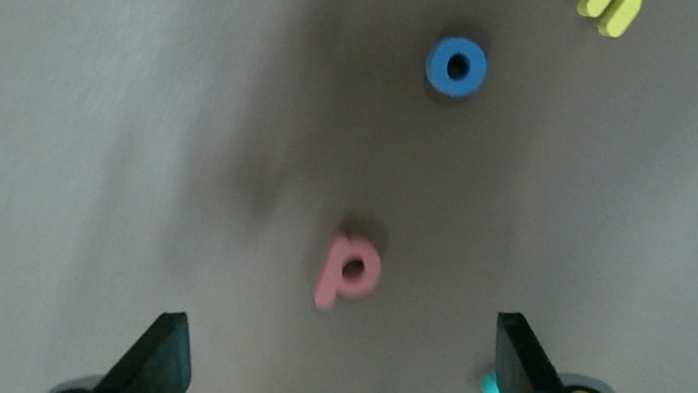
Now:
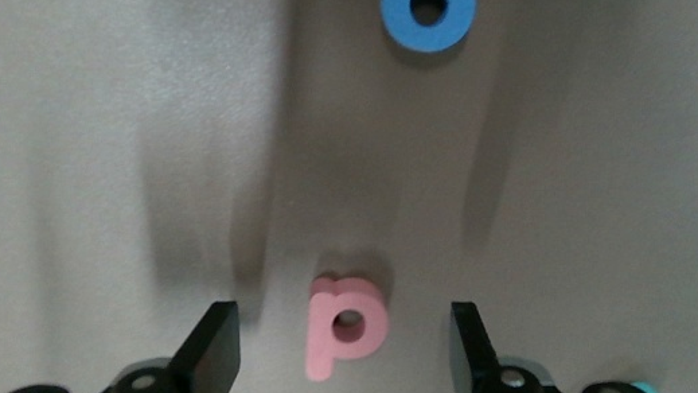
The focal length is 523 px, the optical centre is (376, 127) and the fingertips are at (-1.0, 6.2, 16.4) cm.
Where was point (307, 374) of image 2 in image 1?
[315, 302]
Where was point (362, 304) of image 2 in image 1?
[367, 256]
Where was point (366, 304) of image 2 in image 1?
[368, 258]
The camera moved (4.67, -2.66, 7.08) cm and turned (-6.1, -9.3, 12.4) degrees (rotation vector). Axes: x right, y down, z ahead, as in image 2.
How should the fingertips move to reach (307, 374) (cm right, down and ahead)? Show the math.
Same point in image 1: (315, 302)
Lens distortion: small
With the camera's turn undone = (315, 302) rotated by (6.1, 9.3, -12.4) degrees = (432, 242)
Shift in y = 242 - 374 = -132 px
Pixels from centre = 242 - 127 = 115 px
Depth = (focal length · move down - pixels from centre · move ahead) / shift = (523 · (-2.66) - 115 · 7.08) / (-132) = (-1391.18 - 814.2) / (-132) = -2205.38 / (-132) = 16.7 cm
Right of the camera = (x - centre x) · depth / focal length = (307 - 376) · 16.7 / 523 = -2.2 cm
Down from the camera = (y - centre y) · depth / focal length = (374 - 127) · 16.7 / 523 = 7.9 cm
Offset = (right, down, depth) - fingertips = (-2.2, 7.9, 16.7) - (-1.0, 6.2, 16.4) = (-1.2, 1.7, 0.3) cm
If I closed now, would that point be between the fingertips? maybe
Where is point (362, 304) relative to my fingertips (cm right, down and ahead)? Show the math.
Same point in image 1: (367, 256)
Lens distortion: small
With the camera's turn undone = (367, 256) rotated by (6.1, 9.3, -12.4) degrees = (473, 190)
Shift in y = 190 - 304 = -114 px
Pixels from centre = 190 - 127 = 63 px
Depth = (focal length · move down - pixels from centre · move ahead) / shift = (523 · (-2.66) - 63 · 7.08) / (-114) = (-1391.18 - 446.04) / (-114) = -1837.22 / (-114) = 16.1 cm
Right of the camera = (x - centre x) · depth / focal length = (362 - 376) · 16.1 / 523 = -0.4 cm
Down from the camera = (y - centre y) · depth / focal length = (304 - 127) · 16.1 / 523 = 5.4 cm
Offset = (right, down, depth) - fingertips = (-0.4, 5.4, 16.1) - (-1.0, 6.2, 16.4) = (0.6, -0.8, -0.3) cm
If I closed now, would that point be between the fingertips? yes
